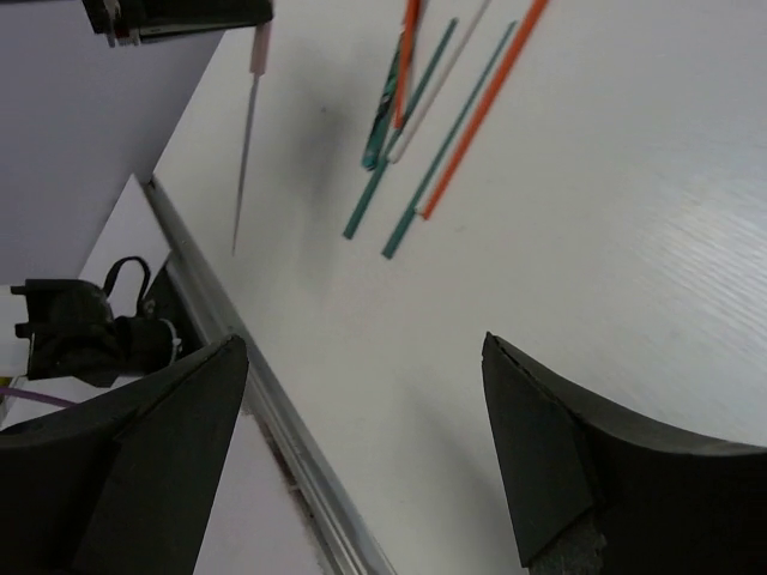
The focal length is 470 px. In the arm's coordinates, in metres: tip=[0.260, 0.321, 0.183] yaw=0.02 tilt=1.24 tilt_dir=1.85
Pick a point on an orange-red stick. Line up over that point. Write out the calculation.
Orange-red stick: at (531, 18)
Where the gripper would land: (539, 381)
Offset right in the picture ≈ 0.021 m
Offset up in the picture ≈ 0.241 m
Picture right, in the arm's axes = (cos(yaw), sin(yaw)) = (cos(0.02), sin(0.02)) = (1.000, 0.020)
Picture up, in the arm's axes = (-sin(yaw), cos(yaw)) = (-0.020, 1.000)
Move = offset right × picture right + offset up × picture up = 0.021 × (1.000, 0.020) + 0.241 × (-0.020, 1.000) = (0.016, 0.241) m
New position = tip + move = (0.260, 0.321) + (0.016, 0.241) = (0.276, 0.562) m
Distance to move = √(0.016² + 0.241²) = 0.242 m
Lined up already (within 0.02 m)? 0.242 ≥ 0.02, so no
